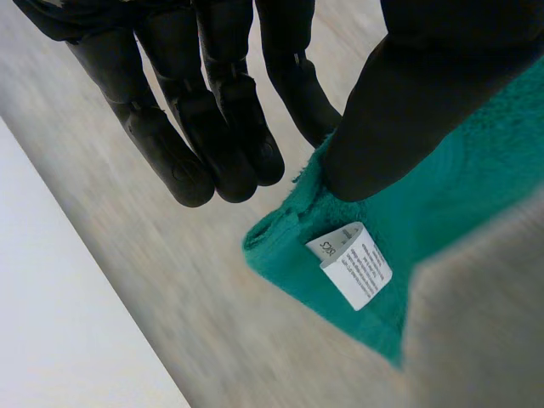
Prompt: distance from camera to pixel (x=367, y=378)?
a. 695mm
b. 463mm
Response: b

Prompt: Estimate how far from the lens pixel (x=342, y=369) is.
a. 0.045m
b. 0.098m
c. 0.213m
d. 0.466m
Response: d

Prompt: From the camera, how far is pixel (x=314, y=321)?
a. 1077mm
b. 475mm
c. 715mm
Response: b

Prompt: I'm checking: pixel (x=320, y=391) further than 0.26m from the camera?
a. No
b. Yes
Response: b

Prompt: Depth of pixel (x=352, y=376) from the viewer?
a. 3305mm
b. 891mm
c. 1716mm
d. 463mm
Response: d

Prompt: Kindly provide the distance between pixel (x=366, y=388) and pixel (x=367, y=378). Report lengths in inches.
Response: 0.5in

